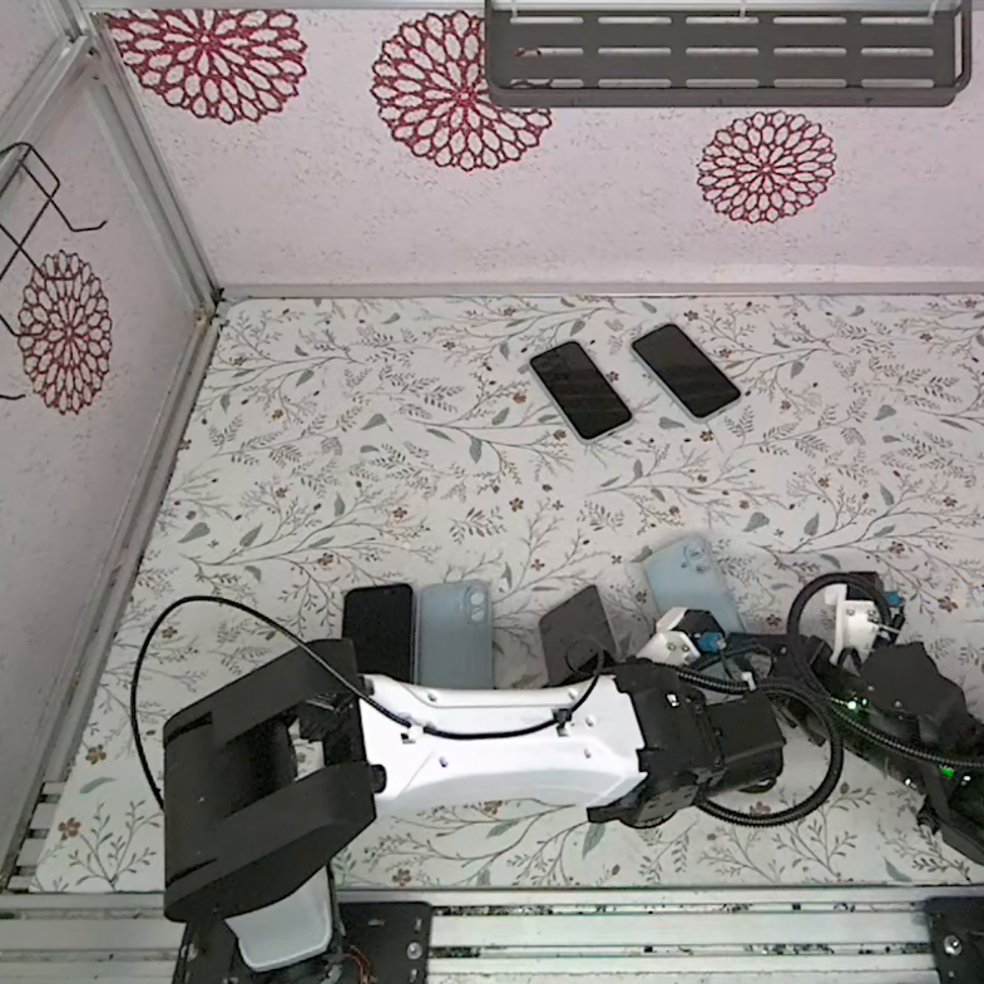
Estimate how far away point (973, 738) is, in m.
0.701
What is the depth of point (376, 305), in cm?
122.7
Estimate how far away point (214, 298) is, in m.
1.252
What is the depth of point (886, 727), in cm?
67.8
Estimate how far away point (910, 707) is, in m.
0.662
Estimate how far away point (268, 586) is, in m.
0.966
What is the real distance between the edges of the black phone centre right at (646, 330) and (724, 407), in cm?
14.3
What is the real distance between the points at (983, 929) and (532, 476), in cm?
59.7
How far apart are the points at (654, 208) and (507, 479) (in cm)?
40.1
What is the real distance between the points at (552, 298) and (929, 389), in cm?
49.1
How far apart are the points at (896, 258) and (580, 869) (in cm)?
84.9
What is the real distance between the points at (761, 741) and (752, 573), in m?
0.346
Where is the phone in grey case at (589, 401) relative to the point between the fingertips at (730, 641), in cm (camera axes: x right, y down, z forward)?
-13.4, -21.5, 26.0
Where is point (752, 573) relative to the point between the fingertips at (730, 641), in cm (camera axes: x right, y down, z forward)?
4.0, -3.7, 12.1
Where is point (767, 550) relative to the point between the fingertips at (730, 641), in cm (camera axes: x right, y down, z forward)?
5.8, -5.8, 13.7
